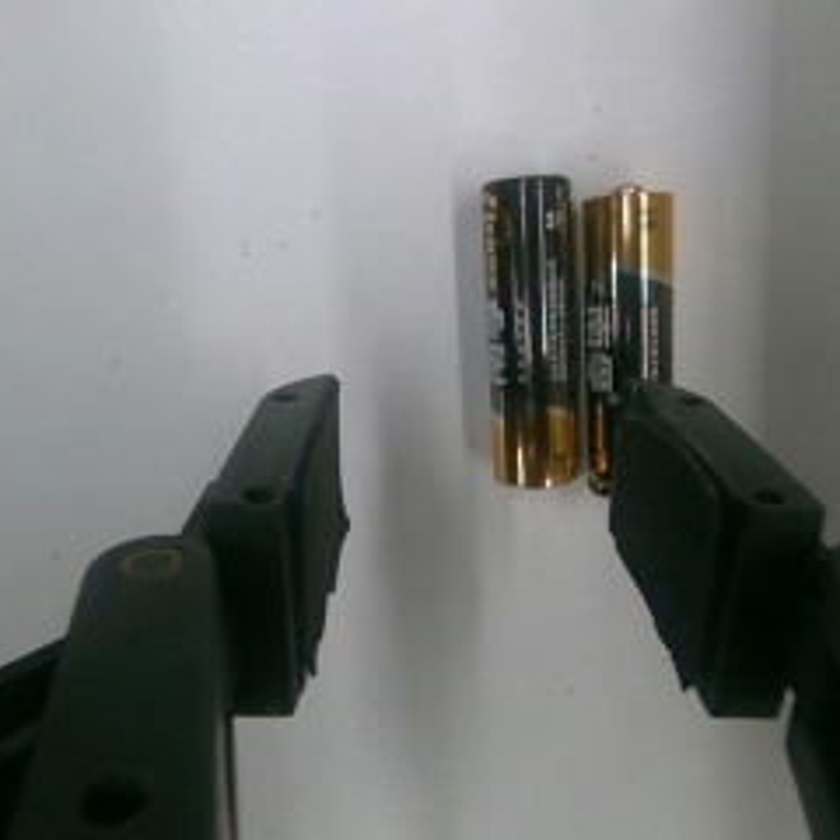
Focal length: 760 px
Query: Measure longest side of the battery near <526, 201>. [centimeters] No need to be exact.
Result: In real life, the battery near <526, 201> is about 5 cm long.
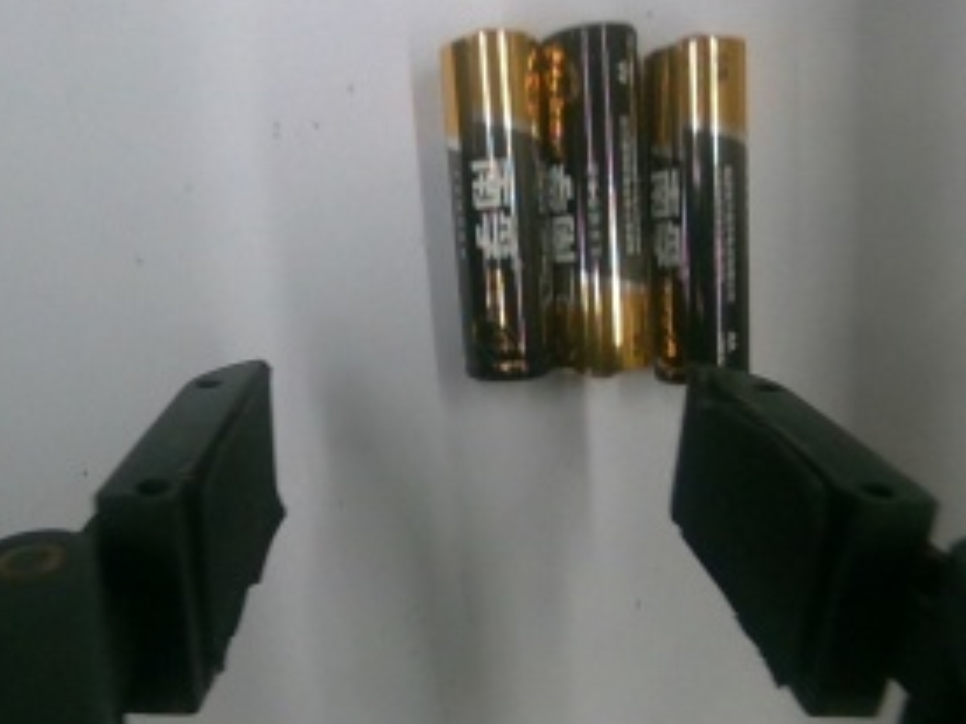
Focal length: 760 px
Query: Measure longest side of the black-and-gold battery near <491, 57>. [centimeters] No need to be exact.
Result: In real life, the black-and-gold battery near <491, 57> is about 5 cm long.
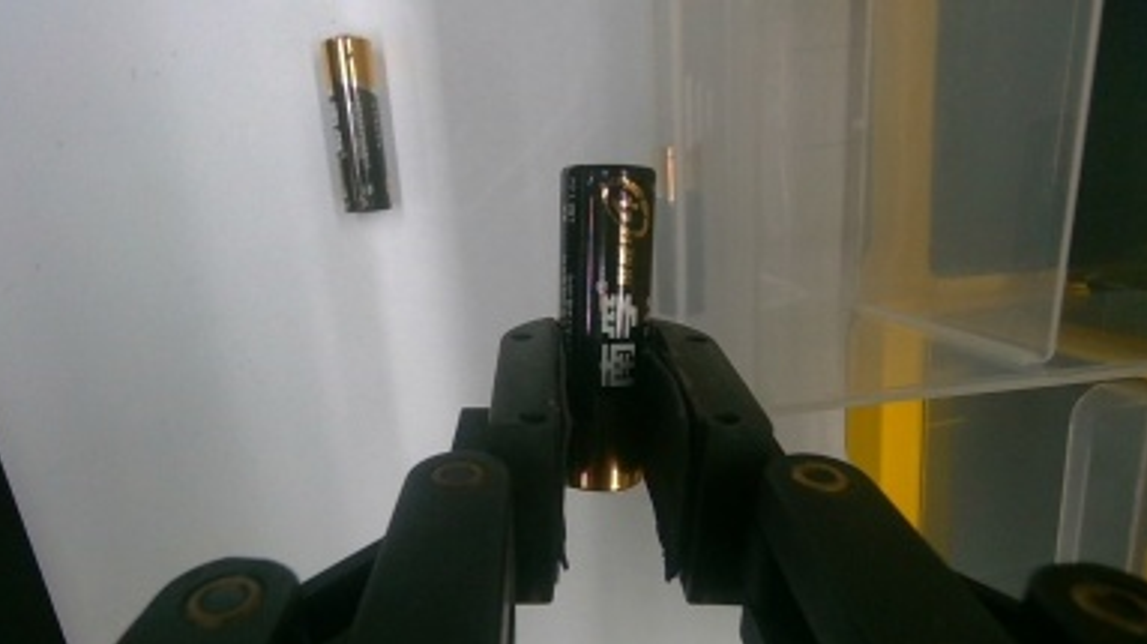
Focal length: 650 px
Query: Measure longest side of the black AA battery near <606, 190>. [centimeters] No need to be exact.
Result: In real life, the black AA battery near <606, 190> is about 5 cm long.
